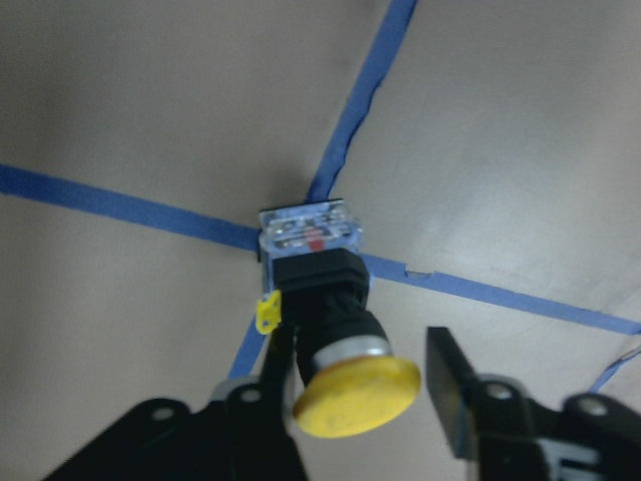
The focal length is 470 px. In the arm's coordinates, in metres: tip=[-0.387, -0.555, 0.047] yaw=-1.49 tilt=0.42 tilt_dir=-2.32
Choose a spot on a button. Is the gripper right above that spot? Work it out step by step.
Button: pixel (321, 302)
Spot straight below the gripper: (362, 352)
Gap right in the image ≈ -0.012 m
Gap up in the image ≈ 0.021 m
Image right, in the arm's axes = (cos(yaw), sin(yaw)) = (cos(-1.49), sin(-1.49)) = (0.081, -0.997)
Image up, in the arm's axes = (-sin(yaw), cos(yaw)) = (0.997, 0.081)
Move = gap right × image right + gap up × image up = -0.012 × (0.081, -0.997) + 0.021 × (0.997, 0.081) = (0.020, 0.014) m
New position = tip + move = (-0.387, -0.555) + (0.020, 0.014) = (-0.367, -0.541) m
Length of the move = √(0.020² + 0.014²) = 0.024 m
Lined up (within 0.02 m)? 0.024 ≥ 0.02, so no
